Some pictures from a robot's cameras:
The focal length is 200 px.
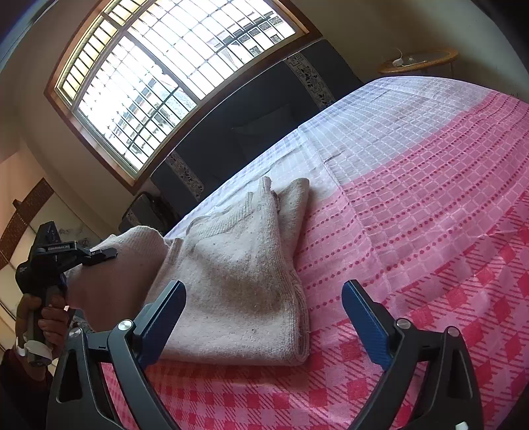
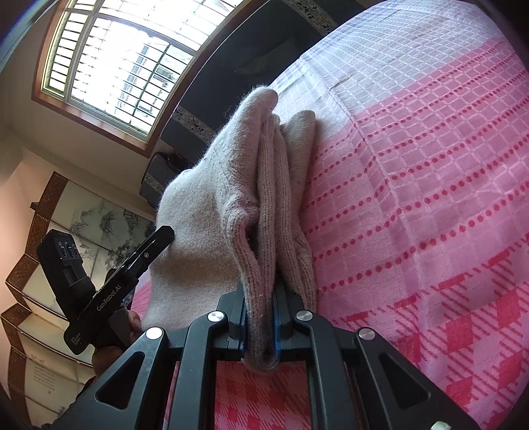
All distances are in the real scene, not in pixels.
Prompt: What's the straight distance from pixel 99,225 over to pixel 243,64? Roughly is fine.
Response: 2058 mm

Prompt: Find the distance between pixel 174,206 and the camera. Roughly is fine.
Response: 227 mm

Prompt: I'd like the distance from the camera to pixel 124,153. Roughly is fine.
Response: 1535 mm

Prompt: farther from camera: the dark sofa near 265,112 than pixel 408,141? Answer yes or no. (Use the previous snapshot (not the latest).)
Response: Yes

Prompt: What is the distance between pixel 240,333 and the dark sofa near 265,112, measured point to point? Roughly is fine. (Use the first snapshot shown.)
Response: 1180 mm

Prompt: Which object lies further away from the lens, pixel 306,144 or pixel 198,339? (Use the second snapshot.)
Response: Pixel 306,144

